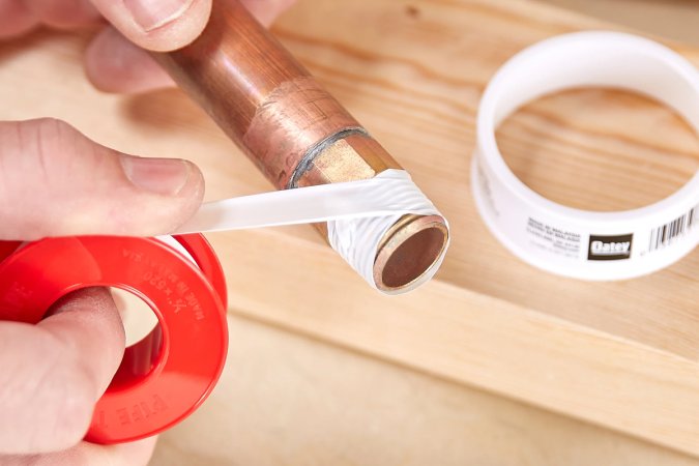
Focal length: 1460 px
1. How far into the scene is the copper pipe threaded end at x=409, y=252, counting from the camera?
0.326m
